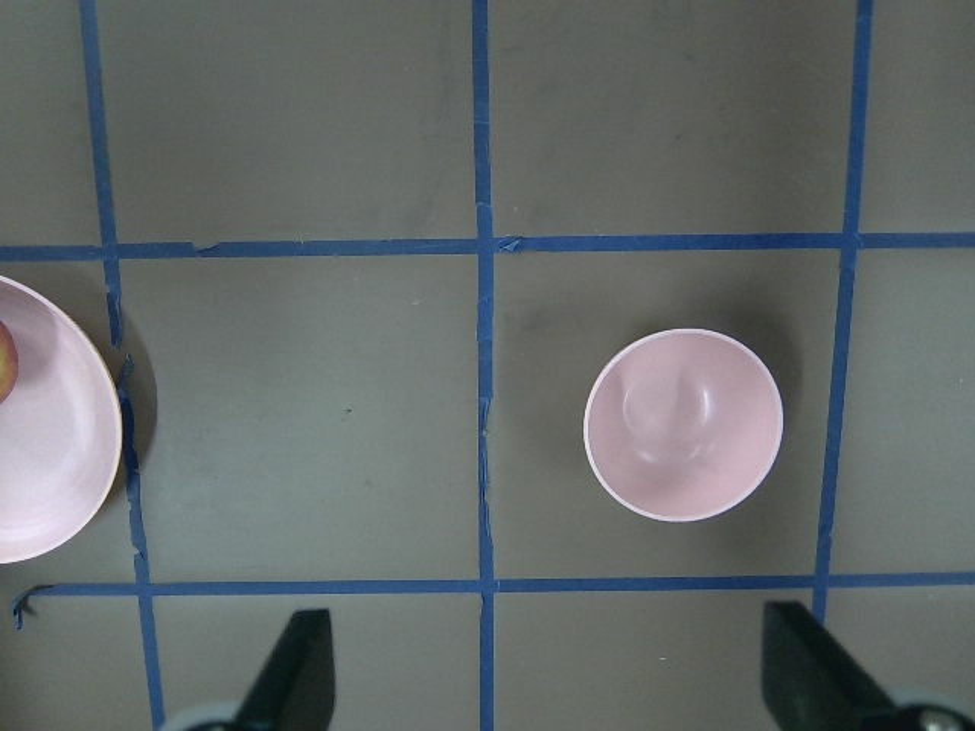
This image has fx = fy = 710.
[request] Hand placement for shoving the apple away from the gripper: left or right side of it, from the camera's view?
A) right
B) left
[reply] A) right
[request] When adding a border on one side to centre the apple, which side is left without a border, right or left?
A) left
B) right
[reply] B) right
